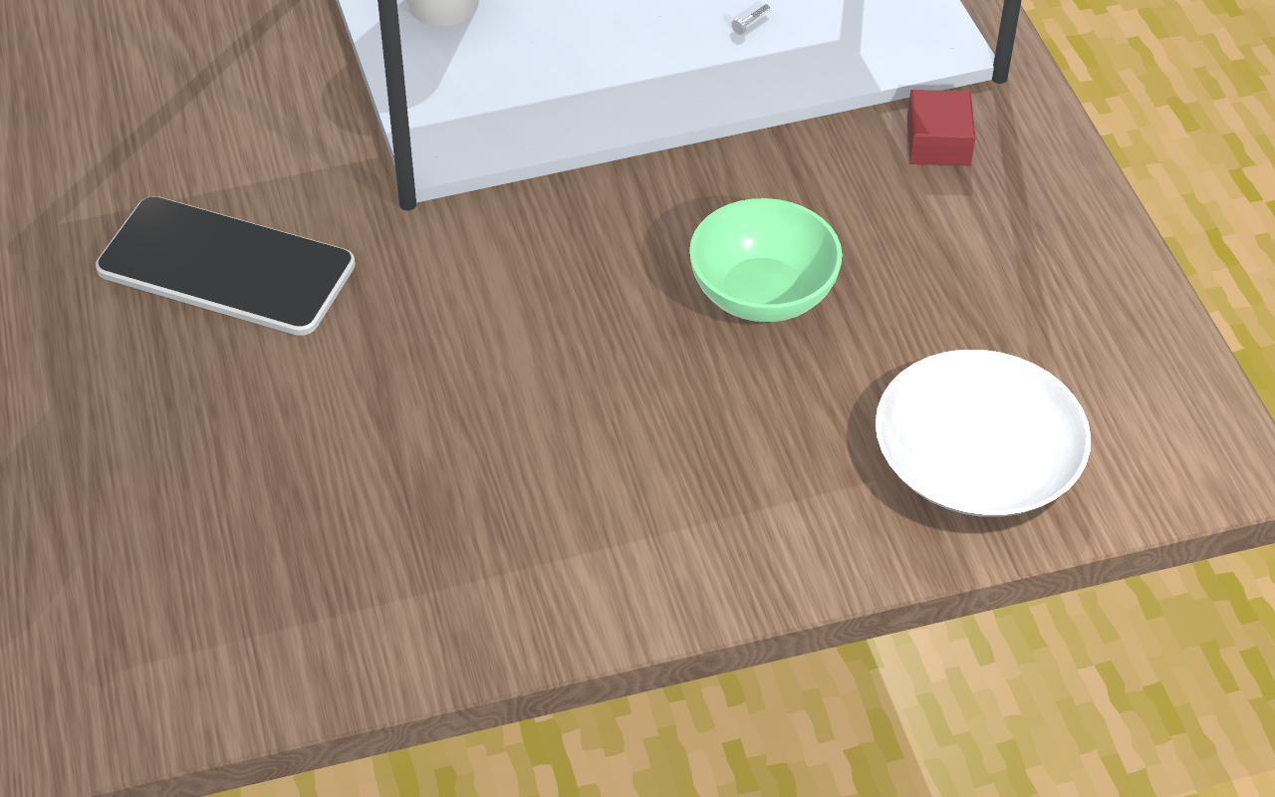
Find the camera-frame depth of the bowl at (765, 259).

Approx. 1.46 m

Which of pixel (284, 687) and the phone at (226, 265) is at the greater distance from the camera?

The phone at (226, 265)

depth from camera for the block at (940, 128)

Approx. 1.51 m

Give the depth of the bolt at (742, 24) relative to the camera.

Approx. 1.59 m

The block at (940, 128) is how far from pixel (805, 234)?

Approx. 0.14 m

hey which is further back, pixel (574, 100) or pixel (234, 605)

Pixel (574, 100)

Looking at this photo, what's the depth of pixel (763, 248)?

Approx. 1.46 m

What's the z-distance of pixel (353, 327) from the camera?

Approx. 1.42 m

